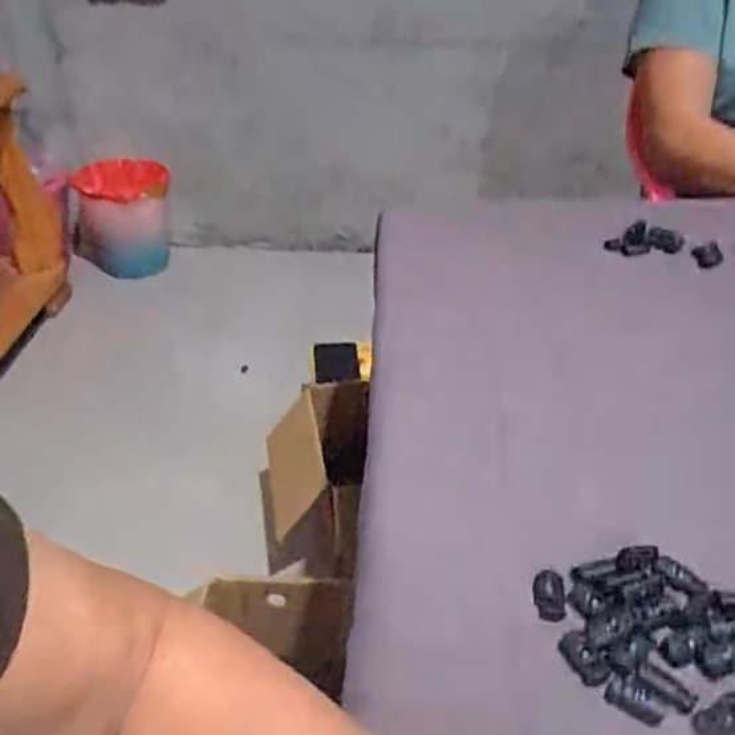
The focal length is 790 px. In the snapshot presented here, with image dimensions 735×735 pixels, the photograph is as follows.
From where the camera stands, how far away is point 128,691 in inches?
12.00

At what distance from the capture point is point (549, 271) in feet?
2.937

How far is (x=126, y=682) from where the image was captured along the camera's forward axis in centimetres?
30.3

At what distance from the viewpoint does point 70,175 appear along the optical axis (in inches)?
71.64

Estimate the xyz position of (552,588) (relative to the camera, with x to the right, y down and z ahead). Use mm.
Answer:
(102, 121, 431)

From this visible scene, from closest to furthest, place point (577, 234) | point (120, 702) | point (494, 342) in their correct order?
1. point (120, 702)
2. point (577, 234)
3. point (494, 342)

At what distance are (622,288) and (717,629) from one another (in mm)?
518

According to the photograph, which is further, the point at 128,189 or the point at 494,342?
the point at 128,189

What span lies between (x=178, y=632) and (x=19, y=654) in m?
0.078

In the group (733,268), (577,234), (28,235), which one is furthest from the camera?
(28,235)

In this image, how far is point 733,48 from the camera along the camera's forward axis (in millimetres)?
1297

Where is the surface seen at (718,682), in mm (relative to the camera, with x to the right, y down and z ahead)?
(172, 154, 385)

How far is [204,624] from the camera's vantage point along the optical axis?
13.51 inches

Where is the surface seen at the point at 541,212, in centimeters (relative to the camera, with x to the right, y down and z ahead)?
(20.7, -18.3, 93.1)

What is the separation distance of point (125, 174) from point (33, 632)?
65.53 inches

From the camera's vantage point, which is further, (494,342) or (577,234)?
(494,342)

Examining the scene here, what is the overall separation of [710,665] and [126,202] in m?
1.601

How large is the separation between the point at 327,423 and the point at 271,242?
2.546 feet

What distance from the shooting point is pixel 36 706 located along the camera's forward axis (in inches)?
11.03

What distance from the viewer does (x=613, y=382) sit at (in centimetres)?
92.3

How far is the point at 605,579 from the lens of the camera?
425mm

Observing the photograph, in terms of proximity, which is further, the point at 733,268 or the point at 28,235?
the point at 28,235

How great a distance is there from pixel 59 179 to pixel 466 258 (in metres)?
1.232
